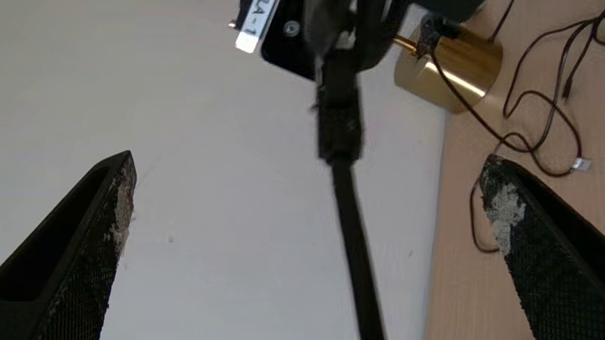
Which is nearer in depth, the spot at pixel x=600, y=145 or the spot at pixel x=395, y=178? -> spot at pixel x=600, y=145
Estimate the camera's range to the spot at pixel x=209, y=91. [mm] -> 608
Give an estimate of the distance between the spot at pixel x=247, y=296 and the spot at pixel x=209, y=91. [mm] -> 276
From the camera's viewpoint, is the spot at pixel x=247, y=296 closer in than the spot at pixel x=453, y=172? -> Yep
